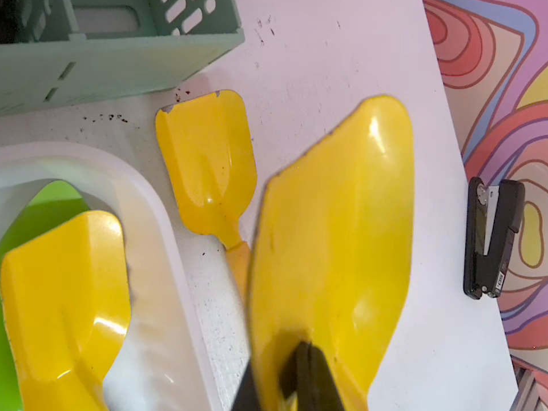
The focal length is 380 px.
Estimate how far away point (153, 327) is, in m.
0.213
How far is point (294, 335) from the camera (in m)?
0.090
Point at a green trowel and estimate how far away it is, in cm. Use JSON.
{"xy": [58, 201], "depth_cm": 20.0}
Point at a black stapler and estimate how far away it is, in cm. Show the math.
Position in the image: (484, 251)
Opposite edges: (487, 294), (497, 187)
Size in pixels = √((497 - 487)² + (294 - 187)²) = 107 px
Physical size ≈ 13.6 cm
Distance = focal length · physical size / size in pixels = 380 · 13.6 / 107 = 48.3 cm
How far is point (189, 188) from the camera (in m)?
0.260
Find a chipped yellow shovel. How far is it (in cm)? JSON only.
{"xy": [61, 275], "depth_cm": 18.2}
